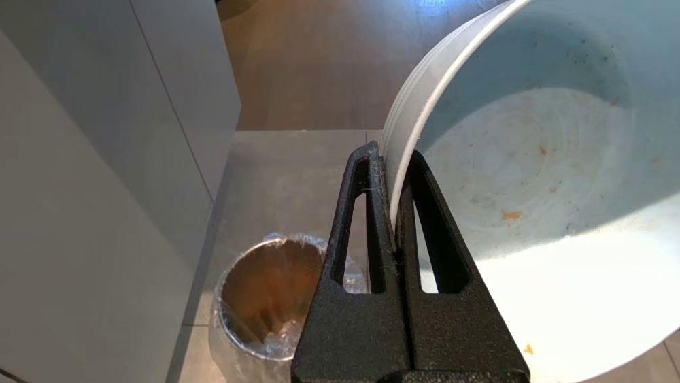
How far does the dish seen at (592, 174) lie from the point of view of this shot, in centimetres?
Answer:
About 19.8 cm.
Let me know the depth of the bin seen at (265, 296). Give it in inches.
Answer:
About 28.2 in.
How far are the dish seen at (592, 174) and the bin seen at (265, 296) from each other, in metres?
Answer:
About 0.595 m.
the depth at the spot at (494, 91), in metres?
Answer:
About 0.177 m.
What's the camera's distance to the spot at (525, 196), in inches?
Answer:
About 8.0 in.
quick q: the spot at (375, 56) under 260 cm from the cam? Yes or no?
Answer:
Yes.
